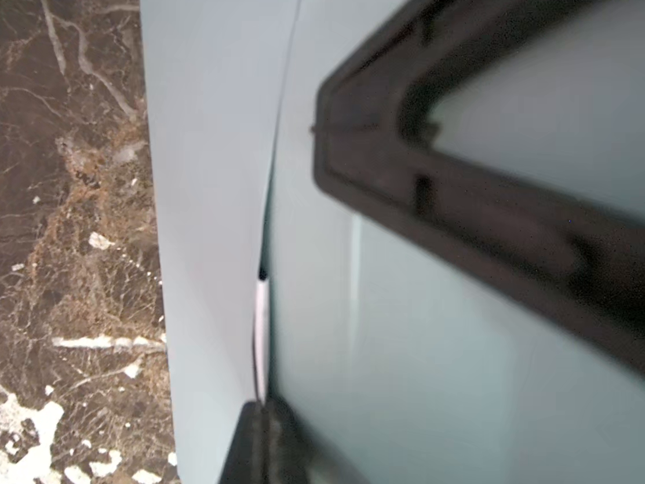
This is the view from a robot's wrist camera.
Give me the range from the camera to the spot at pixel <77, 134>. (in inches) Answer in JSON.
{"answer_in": 5.9}
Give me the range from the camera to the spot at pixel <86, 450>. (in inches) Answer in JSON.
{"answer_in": 7.8}
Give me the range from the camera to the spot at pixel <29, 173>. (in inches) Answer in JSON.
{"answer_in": 6.1}
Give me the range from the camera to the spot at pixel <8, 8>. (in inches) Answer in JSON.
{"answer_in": 5.3}
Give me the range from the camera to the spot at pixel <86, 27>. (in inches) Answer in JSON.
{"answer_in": 5.4}
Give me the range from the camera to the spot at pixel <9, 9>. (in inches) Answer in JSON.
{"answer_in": 5.3}
